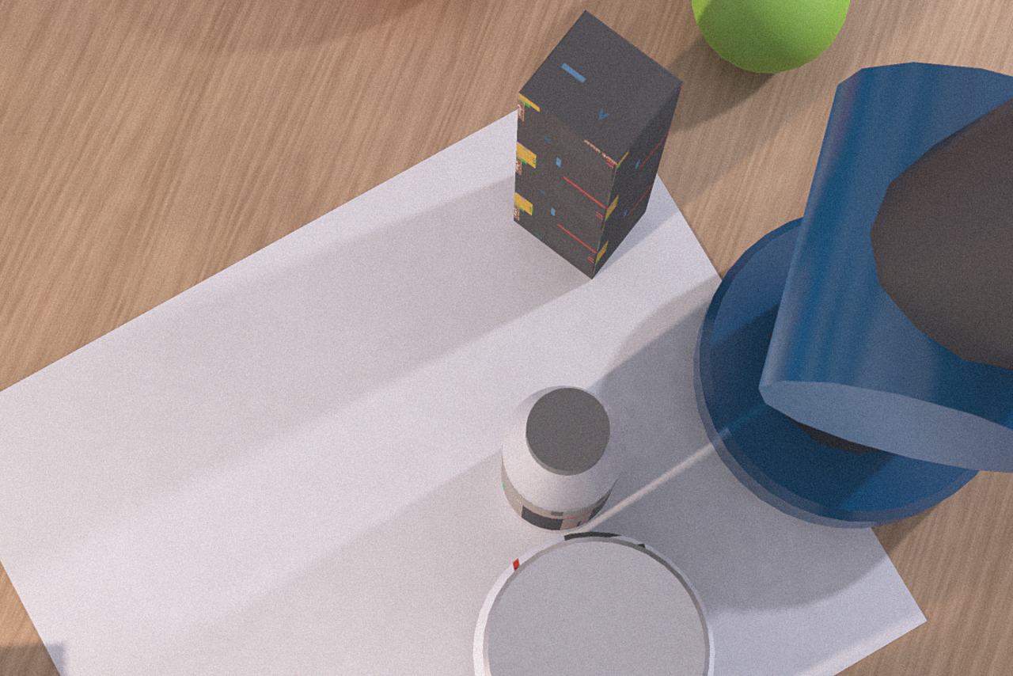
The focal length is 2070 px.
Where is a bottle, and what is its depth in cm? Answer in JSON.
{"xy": [561, 458], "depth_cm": 73.5}
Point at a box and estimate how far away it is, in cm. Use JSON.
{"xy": [590, 142], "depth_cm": 71.6}
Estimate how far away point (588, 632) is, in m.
0.745
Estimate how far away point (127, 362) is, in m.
0.886
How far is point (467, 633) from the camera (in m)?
0.865
